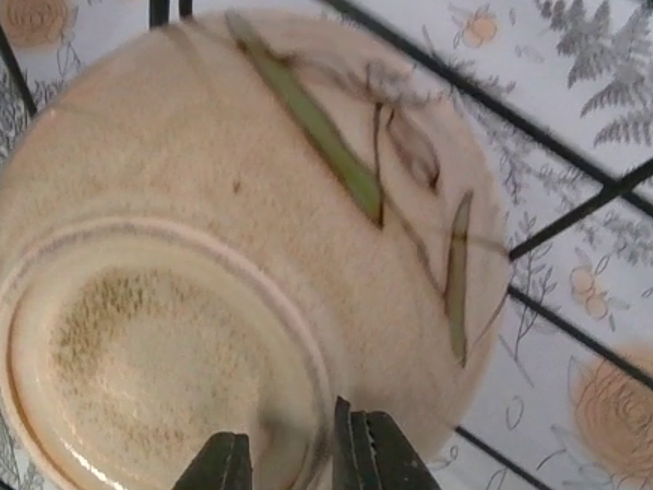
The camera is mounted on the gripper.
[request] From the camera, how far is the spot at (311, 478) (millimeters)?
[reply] About 99 mm
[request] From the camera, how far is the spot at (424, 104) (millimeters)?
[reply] About 116 mm
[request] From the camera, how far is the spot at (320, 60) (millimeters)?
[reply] About 108 mm
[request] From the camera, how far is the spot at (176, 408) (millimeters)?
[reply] About 103 mm
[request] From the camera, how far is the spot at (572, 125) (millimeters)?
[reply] About 253 mm
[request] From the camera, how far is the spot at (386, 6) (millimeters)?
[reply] About 252 mm
